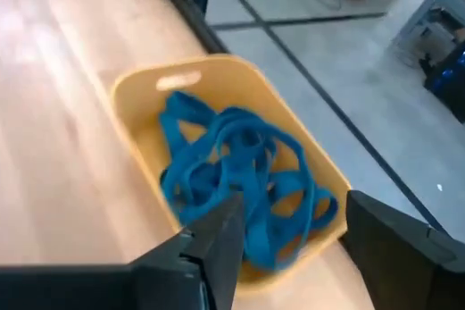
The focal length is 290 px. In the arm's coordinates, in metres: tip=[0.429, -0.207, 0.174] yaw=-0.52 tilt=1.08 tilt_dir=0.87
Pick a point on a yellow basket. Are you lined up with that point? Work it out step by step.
Yellow basket: at (218, 78)
Going straight down, the gripper lands at: (209, 309)
Gap right in the picture ≈ -0.030 m (measured in the arm's xy plane; from this camera angle, the point appears right of the landing spot)
Gap up in the picture ≈ 0.201 m
Picture right, in the arm's axes = (cos(yaw), sin(yaw)) = (cos(-0.52), sin(-0.52)) = (0.868, -0.497)
Picture up, in the arm's axes = (-sin(yaw), cos(yaw)) = (0.497, 0.868)
Move = gap right × picture right + gap up × picture up = -0.030 × (0.868, -0.497) + 0.201 × (0.497, 0.868) = (0.074, 0.189) m
New position = tip + move = (0.429, -0.207) + (0.074, 0.189) = (0.503, -0.018) m
Length of the move = √(0.074² + 0.189²) = 0.203 m
Lined up (within 0.02 m)? 0.203 ≥ 0.02, so no
